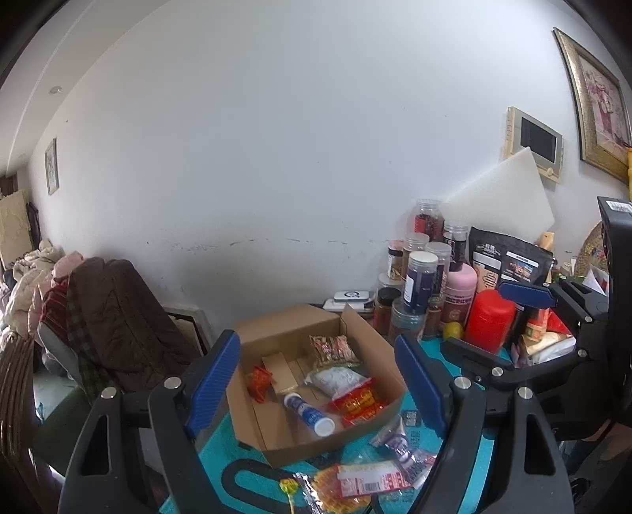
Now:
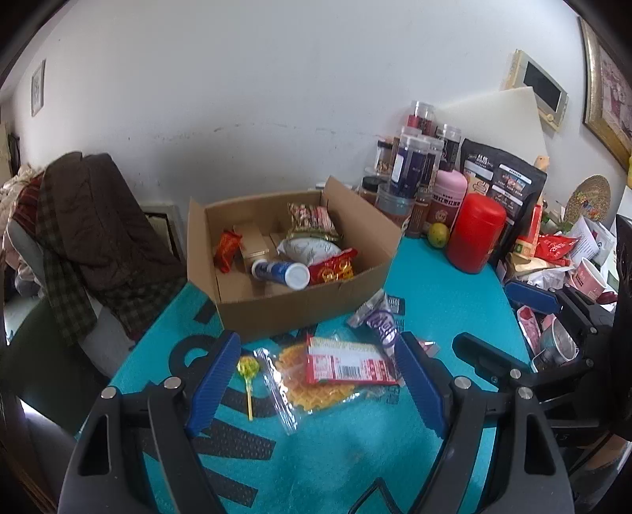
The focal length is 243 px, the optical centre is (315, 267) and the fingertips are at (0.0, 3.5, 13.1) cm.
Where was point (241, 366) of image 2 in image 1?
[283, 486]
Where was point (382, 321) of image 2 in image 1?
[397, 444]
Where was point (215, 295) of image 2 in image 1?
[257, 440]
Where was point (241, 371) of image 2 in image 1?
[284, 490]
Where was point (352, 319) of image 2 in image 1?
[374, 440]
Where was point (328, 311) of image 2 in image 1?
[353, 435]
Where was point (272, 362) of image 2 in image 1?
[309, 482]
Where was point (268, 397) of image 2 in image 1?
[307, 507]
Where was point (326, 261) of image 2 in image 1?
[349, 392]
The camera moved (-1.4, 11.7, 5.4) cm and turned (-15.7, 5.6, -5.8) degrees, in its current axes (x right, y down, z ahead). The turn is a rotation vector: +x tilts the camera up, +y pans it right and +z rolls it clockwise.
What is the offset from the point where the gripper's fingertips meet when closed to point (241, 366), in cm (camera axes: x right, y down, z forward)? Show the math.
Match in image 1: (283, 486)
Lens distortion: too large to triangulate
Depth ≈ 25.0 cm
Right of the camera ≈ -8.4 cm
Down from the camera ≈ 11.1 cm
From the fingertips = (right, down, depth) − fingertips = (-8.4, 11.1, 25.0) − (0.0, 3.5, 13.1) = (-8.4, 7.6, 11.9) cm
Between the fingers? no
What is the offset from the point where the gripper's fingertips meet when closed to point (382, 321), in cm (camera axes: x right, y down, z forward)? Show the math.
Match in image 1: (397, 444)
Lens distortion: too large to triangulate
Depth ≈ 28.7 cm
Right of the camera ≈ 8.3 cm
Down from the camera ≈ 6.6 cm
From the fingertips = (right, down, depth) − fingertips = (8.3, 6.6, 28.7) − (0.0, 3.5, 13.1) = (8.3, 3.1, 15.6) cm
Between the fingers? no
